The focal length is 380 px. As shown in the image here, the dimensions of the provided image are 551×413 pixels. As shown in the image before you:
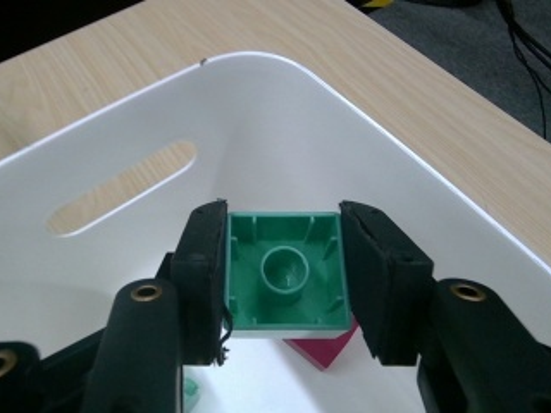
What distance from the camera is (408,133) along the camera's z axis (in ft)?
1.11

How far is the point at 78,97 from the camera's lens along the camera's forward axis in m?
0.35

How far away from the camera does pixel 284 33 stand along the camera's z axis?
0.40 metres

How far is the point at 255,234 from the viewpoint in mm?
106

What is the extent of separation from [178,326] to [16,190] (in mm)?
125

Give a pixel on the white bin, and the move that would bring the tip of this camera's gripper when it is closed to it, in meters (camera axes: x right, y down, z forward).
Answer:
(42, 284), offset (-0.124, 0.035, 0.075)

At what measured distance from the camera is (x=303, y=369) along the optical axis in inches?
9.36

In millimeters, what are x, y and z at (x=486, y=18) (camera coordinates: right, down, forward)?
(788, -707, 1448)

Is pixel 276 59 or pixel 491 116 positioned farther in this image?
pixel 491 116

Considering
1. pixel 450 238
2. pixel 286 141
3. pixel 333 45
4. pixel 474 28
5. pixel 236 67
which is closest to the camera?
pixel 450 238

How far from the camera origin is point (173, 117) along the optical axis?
6.80 inches

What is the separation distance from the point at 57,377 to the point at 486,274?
14.1 centimetres

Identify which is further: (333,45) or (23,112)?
(333,45)

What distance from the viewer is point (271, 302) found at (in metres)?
0.10

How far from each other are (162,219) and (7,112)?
236mm

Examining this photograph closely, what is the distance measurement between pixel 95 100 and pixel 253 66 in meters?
0.24

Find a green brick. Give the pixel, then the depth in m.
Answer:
(283, 272), 0.102 m

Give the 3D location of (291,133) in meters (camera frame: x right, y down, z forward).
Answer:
(0.008, -0.037, 0.192)

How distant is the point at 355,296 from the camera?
0.297ft
